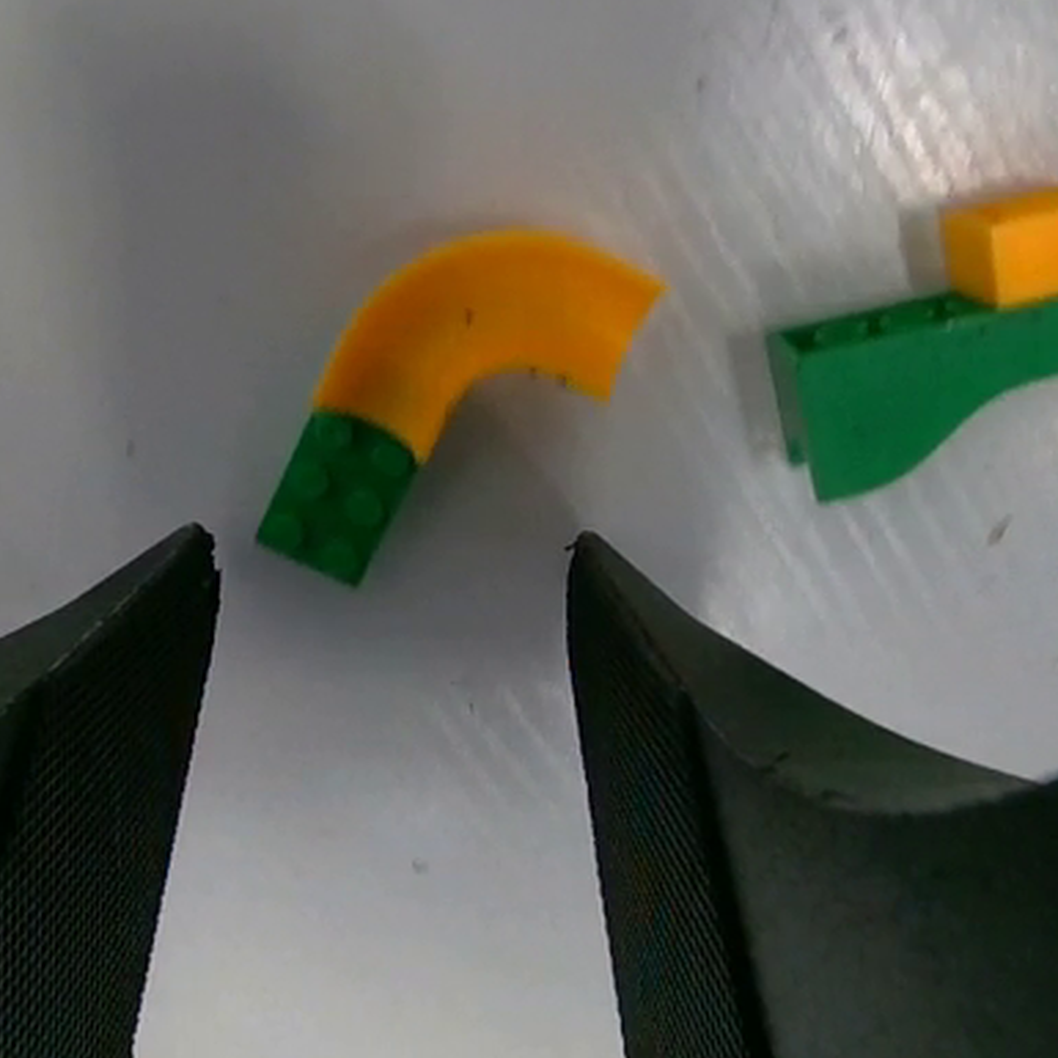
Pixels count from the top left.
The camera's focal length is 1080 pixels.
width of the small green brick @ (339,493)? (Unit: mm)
15 millimeters
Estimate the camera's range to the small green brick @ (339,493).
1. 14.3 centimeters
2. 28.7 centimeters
1. 14.3 centimeters
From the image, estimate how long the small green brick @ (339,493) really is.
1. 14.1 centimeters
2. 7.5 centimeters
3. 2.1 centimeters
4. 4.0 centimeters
3. 2.1 centimeters
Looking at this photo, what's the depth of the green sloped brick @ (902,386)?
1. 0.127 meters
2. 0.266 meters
1. 0.127 meters
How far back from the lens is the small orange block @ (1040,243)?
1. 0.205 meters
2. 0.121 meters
2. 0.121 meters
